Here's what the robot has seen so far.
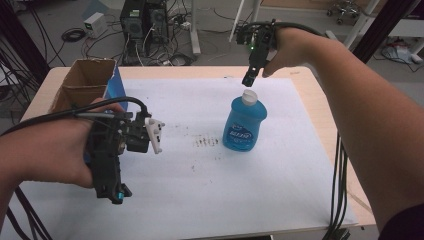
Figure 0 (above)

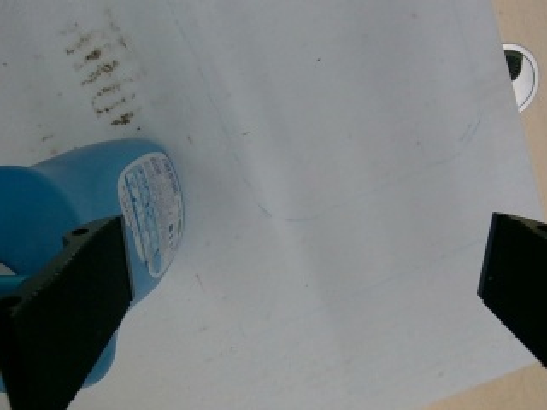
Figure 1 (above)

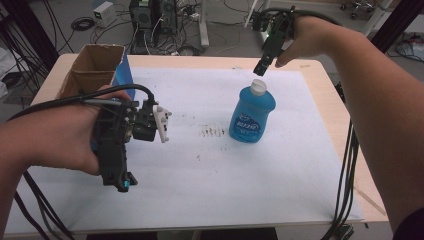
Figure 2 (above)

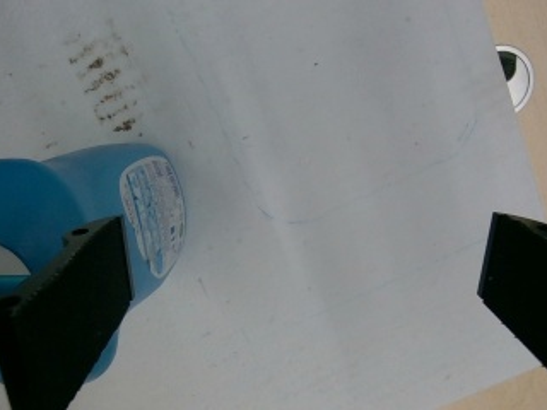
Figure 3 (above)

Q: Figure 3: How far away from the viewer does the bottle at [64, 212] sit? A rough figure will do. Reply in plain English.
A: 107 millimetres or so.
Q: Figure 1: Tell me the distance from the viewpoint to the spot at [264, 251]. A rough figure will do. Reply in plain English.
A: 283 millimetres.
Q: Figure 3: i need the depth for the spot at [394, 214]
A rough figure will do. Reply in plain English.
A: Looks like 285 millimetres.
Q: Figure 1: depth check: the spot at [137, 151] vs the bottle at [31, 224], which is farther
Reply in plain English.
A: The spot at [137, 151] sits farther back.
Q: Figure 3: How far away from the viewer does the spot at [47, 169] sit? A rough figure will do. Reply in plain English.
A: Looks like 114 millimetres.
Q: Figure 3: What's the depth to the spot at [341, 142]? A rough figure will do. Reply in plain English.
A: About 273 millimetres from the camera.
